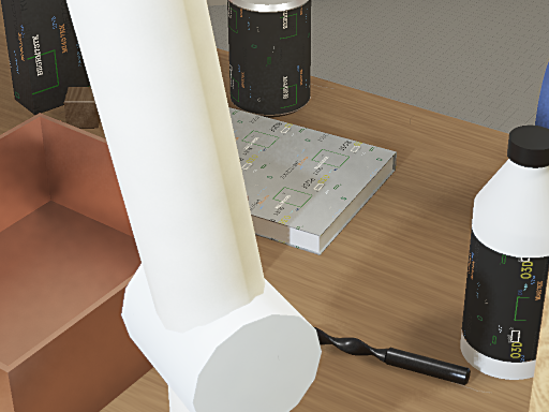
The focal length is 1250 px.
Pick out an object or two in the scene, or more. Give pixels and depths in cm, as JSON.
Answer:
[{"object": "cube", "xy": [82, 107], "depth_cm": 110.9}, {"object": "can", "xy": [269, 44], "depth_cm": 109.1}, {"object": "bottle", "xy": [512, 258], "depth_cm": 78.5}]

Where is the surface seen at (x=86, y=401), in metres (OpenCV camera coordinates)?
(-0.120, 0.125, 0.798)

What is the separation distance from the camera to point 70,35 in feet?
3.70

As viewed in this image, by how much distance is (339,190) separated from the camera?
999 millimetres

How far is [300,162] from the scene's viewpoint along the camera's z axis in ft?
3.40

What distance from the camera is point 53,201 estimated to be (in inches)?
40.04

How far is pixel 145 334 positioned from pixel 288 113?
1.678 ft

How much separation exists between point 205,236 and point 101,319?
22.0 centimetres

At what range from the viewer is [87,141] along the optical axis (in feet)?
3.13

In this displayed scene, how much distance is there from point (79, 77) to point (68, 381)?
0.45 meters

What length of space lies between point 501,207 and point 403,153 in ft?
1.00

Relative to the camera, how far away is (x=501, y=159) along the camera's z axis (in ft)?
3.52

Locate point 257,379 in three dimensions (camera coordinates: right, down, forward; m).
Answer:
(-0.008, 0.087, 0.632)

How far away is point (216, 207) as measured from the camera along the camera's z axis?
579 millimetres

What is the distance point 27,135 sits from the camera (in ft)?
3.18
